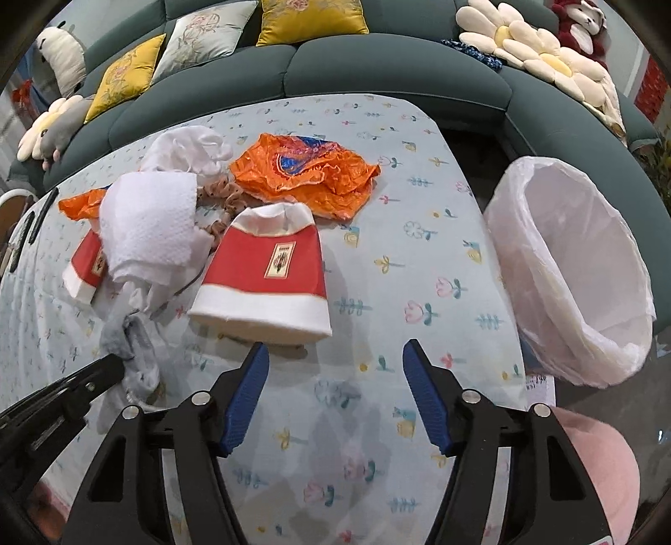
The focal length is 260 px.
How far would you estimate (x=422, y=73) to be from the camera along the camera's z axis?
1.709 ft

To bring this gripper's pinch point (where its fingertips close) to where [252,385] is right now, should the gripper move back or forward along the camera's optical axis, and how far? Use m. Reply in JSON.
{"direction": "back", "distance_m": 0.038}

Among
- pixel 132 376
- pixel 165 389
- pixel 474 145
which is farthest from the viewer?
pixel 474 145

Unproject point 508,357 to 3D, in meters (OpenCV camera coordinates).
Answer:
(0.119, 0.052, 0.146)

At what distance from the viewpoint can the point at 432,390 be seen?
0.08 m

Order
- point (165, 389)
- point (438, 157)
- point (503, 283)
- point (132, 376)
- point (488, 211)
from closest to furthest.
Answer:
point (132, 376) → point (165, 389) → point (503, 283) → point (488, 211) → point (438, 157)

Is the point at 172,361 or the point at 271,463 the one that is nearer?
the point at 271,463

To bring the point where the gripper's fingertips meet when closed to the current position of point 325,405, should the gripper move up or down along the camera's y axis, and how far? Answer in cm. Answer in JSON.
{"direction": "down", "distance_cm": 3.8}

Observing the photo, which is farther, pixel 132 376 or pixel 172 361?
pixel 172 361

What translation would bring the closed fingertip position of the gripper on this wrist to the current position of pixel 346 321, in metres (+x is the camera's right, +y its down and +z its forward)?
(0.005, -0.011, 0.037)

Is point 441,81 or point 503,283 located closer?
point 503,283

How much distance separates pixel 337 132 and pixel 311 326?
23.0 centimetres

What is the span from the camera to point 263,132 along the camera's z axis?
27.0 centimetres

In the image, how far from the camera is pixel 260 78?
54.4cm

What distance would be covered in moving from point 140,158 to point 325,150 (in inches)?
12.36

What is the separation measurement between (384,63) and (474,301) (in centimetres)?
71.3

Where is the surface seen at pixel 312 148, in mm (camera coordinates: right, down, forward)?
(-24, -129, 226)

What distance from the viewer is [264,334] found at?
14.3 cm

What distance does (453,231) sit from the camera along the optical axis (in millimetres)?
193

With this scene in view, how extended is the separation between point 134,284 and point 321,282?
0.16 m

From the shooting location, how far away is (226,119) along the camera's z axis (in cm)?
29.6

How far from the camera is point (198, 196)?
218 millimetres

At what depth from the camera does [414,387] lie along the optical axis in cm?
9.8

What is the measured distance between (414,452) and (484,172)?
104.2 cm

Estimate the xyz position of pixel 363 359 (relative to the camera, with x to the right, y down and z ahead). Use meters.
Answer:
(0.016, 0.048, 0.155)

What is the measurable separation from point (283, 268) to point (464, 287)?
0.412ft

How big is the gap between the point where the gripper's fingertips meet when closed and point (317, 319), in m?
0.02
